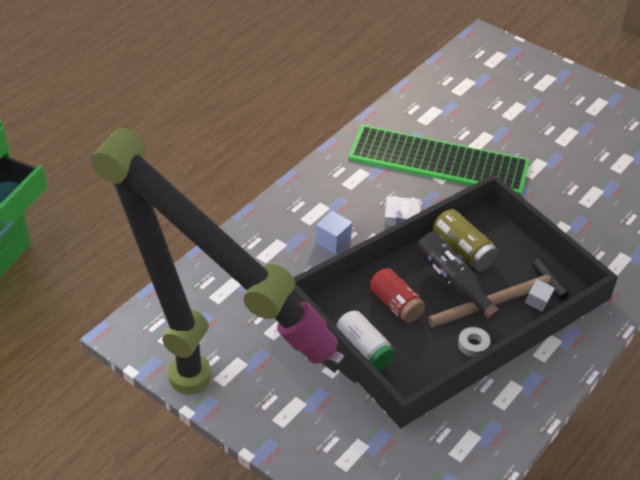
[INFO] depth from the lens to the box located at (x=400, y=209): 2.61 meters
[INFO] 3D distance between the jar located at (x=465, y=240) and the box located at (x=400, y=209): 0.20 meters
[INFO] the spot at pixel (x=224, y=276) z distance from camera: 2.49 meters
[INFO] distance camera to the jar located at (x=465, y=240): 2.49 meters
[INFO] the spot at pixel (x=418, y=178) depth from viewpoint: 2.73 meters
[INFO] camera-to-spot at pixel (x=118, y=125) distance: 3.96 meters
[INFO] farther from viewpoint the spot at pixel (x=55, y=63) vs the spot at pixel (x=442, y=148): The spot at pixel (x=55, y=63)
